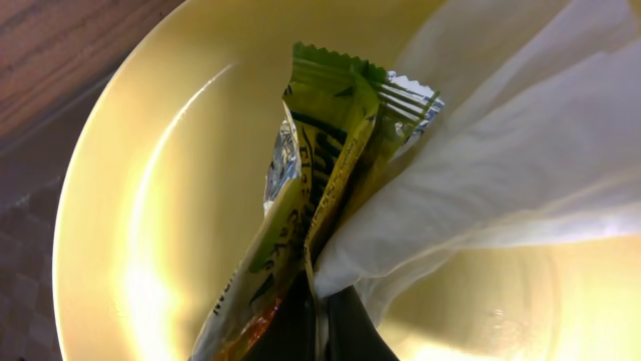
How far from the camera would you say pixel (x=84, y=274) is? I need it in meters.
~0.098m
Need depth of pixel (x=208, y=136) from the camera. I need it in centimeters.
~10.4cm
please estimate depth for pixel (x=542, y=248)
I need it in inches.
~3.5in
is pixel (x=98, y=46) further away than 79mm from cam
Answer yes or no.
yes
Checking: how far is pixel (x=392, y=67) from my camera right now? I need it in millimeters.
~94mm
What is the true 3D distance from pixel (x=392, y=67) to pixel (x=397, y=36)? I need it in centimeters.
~0.9cm
